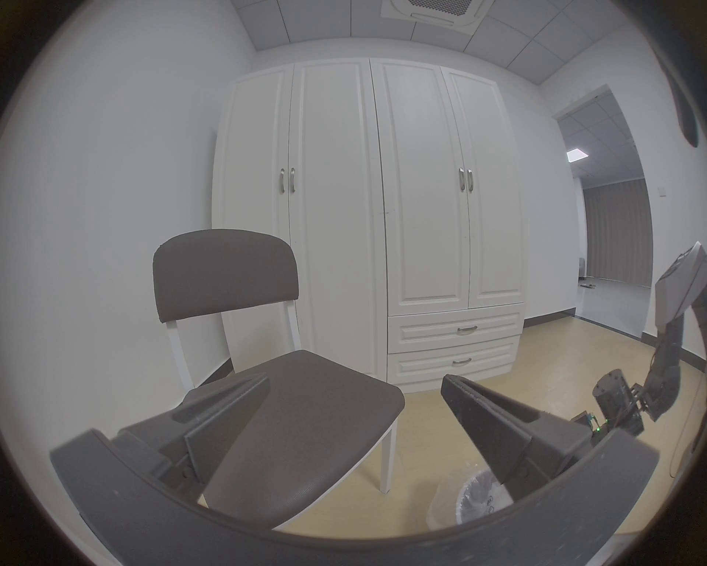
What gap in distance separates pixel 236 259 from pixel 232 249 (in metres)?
0.028

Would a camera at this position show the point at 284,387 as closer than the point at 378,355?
Yes

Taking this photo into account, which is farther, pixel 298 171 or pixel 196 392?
pixel 298 171

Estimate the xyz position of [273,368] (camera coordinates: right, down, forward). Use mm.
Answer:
(-204, 221, 451)

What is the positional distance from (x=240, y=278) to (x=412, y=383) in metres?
0.911

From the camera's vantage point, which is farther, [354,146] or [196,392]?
[354,146]

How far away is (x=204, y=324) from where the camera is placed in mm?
914

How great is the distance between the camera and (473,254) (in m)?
0.785

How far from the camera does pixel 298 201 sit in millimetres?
743

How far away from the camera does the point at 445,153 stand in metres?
0.711

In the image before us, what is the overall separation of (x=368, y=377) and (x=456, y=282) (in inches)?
24.73

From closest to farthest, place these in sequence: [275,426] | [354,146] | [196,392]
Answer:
[275,426] → [196,392] → [354,146]

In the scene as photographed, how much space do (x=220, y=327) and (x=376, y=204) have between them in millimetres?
1152

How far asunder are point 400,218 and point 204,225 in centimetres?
109.1

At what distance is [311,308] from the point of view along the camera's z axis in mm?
814

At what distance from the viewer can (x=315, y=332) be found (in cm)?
83.1

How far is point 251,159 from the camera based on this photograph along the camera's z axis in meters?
0.706

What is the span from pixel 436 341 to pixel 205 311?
0.899 metres

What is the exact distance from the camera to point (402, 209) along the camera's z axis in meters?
0.755

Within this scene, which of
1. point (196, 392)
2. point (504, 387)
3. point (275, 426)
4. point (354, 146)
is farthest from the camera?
point (504, 387)

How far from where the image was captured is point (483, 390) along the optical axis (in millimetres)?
63

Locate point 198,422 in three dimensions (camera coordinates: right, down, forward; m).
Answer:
(-0.052, 0.047, 0.044)

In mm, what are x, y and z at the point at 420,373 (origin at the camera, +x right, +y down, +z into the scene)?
(343, 447, 870)
